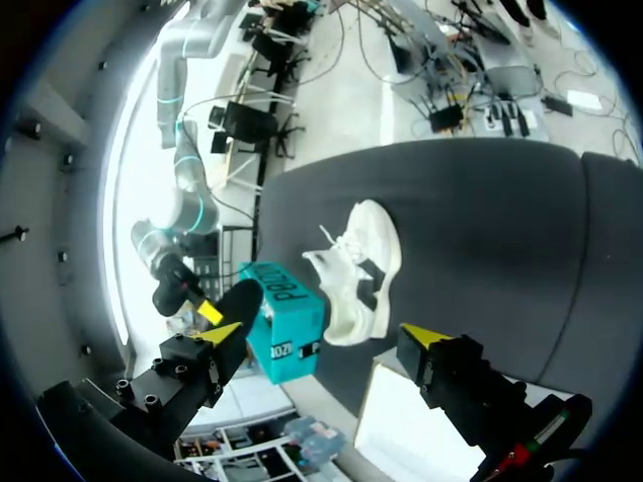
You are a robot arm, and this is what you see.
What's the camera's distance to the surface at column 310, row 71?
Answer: 225 cm
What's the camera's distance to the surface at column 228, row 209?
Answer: 302 cm
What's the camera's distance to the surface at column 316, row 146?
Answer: 205 cm
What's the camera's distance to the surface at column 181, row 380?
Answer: 6 cm
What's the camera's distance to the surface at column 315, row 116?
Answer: 209 cm
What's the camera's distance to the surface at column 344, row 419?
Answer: 157 cm
